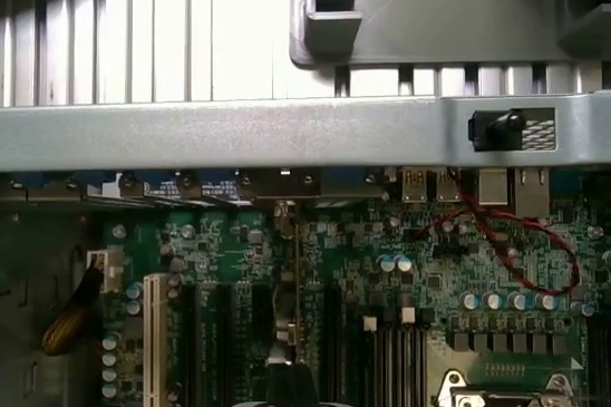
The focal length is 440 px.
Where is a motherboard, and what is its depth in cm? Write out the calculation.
Location: (386, 293)
Opposite edges: (103, 316), (603, 322)
Size in the image = √((603 − 103)² + (322 − 316)²) = 500 px
Physical size ≈ 28.3 cm
Depth = focal length × physical size ÷ size in the image = 440 × 28.3 ÷ 500 = 24.9 cm
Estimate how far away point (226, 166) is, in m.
0.108
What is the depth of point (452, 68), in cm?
27.0
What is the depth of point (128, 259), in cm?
26.3
